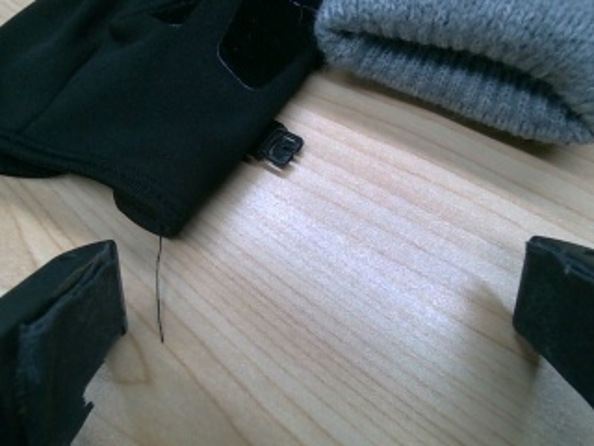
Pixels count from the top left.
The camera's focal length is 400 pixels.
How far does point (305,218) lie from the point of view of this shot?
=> Approx. 4.3 inches
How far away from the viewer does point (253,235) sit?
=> Approx. 4.2 inches
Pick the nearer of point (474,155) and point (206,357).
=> Point (206,357)
